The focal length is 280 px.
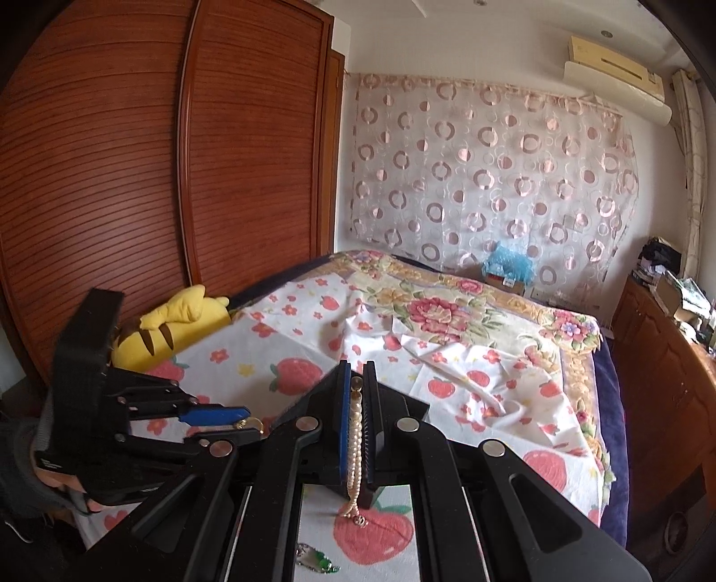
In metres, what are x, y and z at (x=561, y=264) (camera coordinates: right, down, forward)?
(1.461, -0.264, 1.563)

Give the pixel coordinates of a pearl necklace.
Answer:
[355, 452]

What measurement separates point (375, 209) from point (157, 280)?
1808 mm

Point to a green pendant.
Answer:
(319, 560)

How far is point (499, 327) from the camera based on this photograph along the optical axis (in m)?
1.03

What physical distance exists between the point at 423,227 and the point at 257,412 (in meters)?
1.99

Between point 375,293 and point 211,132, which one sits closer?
point 211,132

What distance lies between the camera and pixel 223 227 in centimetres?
92.8

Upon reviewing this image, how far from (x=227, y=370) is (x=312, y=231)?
1.11 meters

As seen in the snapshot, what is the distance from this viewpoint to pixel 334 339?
89.9 cm

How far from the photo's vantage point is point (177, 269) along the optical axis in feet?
2.75

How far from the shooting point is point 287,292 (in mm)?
1033

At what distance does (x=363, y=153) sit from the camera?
204.3 cm

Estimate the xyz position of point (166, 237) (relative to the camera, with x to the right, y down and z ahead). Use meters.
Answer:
(-0.649, -0.219, 0.759)

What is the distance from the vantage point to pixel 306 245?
4.599 feet

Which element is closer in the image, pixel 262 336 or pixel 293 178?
pixel 262 336

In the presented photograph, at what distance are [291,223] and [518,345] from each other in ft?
3.70

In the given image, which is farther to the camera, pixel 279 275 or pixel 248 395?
pixel 279 275

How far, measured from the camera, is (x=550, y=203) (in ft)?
4.84
